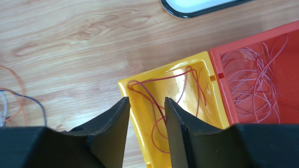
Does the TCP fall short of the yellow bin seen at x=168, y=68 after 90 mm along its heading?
Nope.
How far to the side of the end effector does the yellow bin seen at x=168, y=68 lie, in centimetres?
Right: 2.6 cm.
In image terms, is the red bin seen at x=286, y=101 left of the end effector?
Nope.
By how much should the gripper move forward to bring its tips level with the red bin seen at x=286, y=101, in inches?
Approximately 1.9 in.
